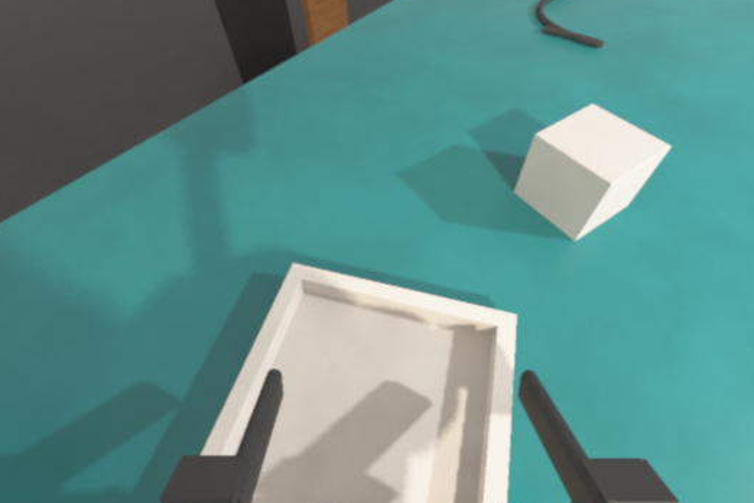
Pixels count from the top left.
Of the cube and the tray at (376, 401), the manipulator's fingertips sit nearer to the tray.
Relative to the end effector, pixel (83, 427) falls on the left.
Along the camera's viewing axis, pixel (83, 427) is 14.1 cm out.
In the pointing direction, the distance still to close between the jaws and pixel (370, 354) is 2.8 cm.
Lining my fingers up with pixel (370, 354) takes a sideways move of 0.9 cm to the left.
